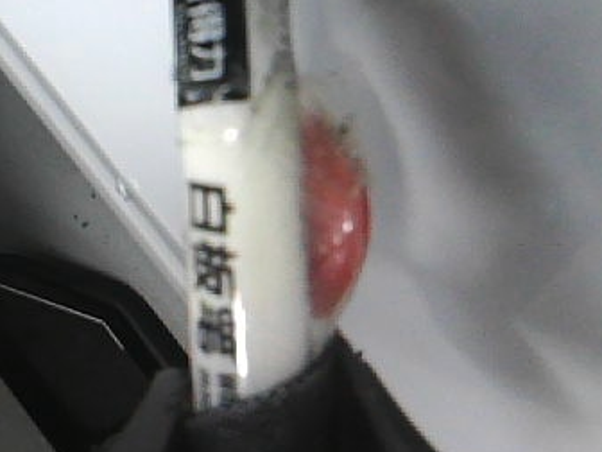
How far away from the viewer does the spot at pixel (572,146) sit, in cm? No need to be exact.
11 cm
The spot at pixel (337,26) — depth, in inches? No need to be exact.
5 in
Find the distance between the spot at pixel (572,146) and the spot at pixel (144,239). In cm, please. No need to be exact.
15 cm
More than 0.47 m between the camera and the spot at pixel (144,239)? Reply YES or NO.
NO
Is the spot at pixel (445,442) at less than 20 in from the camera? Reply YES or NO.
YES
